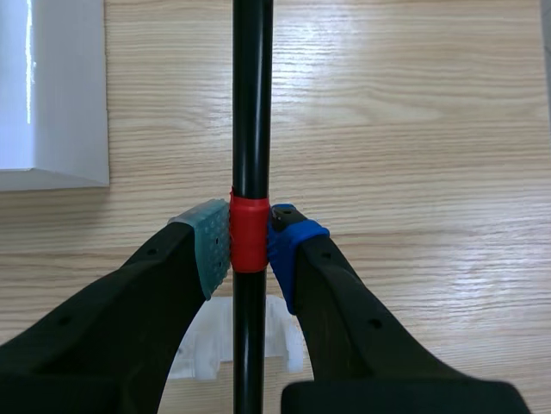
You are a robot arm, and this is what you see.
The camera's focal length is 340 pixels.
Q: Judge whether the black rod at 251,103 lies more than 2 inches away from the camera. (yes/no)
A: Yes.
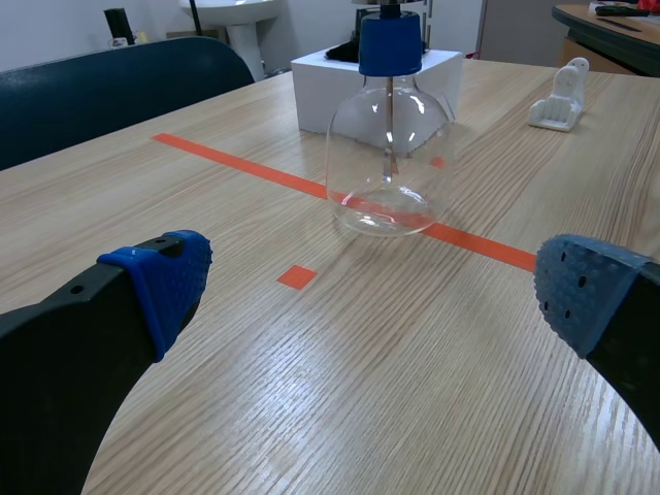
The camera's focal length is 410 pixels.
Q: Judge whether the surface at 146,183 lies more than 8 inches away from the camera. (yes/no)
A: Yes.
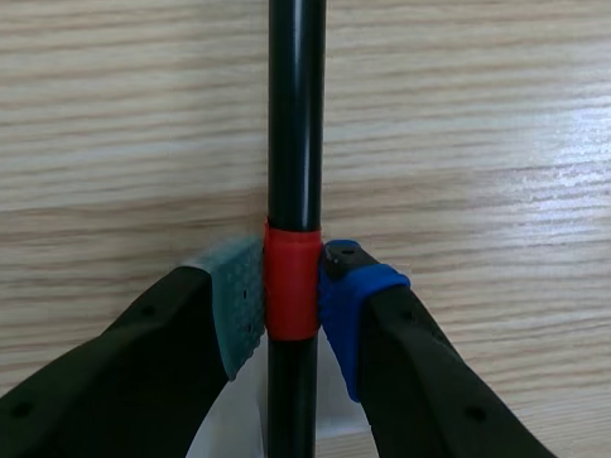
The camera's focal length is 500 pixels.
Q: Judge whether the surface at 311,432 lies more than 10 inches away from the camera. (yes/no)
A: No.
